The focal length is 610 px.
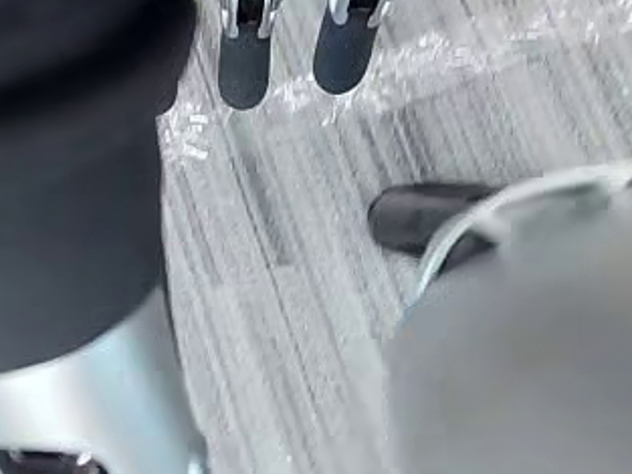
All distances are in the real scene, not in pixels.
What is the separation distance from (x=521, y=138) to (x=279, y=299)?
252 millimetres

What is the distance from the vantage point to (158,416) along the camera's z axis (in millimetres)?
95

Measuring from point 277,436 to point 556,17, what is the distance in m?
0.45

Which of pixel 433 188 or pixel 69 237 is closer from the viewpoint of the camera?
pixel 69 237

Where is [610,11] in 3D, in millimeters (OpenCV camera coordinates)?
(246, -196, 598)

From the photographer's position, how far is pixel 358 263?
57.3 centimetres

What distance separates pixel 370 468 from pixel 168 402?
1.634 feet

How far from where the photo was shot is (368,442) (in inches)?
22.01

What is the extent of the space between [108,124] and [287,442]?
1.793 ft

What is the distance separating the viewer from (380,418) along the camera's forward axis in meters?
0.56

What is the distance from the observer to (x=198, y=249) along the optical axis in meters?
0.57

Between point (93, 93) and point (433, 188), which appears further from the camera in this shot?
point (433, 188)

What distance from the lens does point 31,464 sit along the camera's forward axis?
0.08m

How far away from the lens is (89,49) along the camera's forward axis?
0.145ft

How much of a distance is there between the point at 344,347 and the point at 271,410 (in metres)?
0.09

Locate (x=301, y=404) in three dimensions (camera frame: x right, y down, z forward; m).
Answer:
(-0.014, 0.151, 0.561)

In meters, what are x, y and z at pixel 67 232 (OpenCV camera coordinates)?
(-0.021, 0.000, 0.050)

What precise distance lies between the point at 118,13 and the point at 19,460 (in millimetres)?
68

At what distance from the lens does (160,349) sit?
3.31 inches

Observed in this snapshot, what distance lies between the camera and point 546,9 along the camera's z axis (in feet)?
1.96

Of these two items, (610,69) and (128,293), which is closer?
(128,293)
